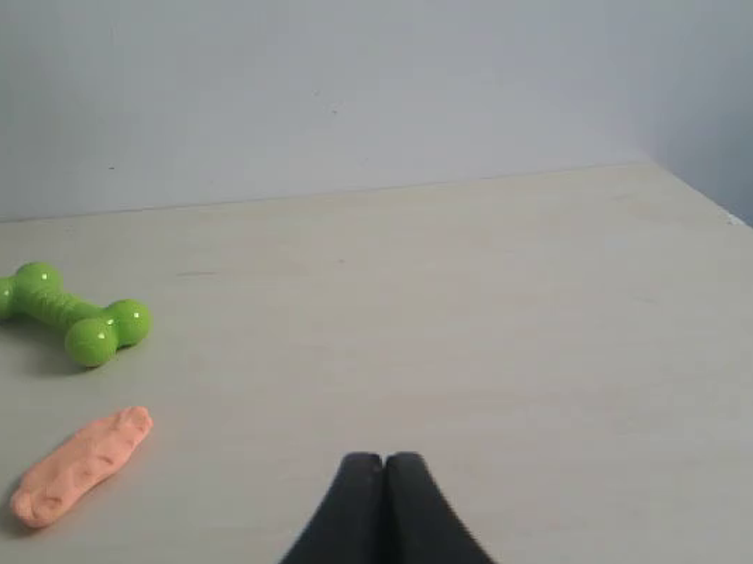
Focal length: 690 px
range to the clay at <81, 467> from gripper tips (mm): 294
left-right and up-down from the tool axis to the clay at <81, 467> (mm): 153 left and 130 down
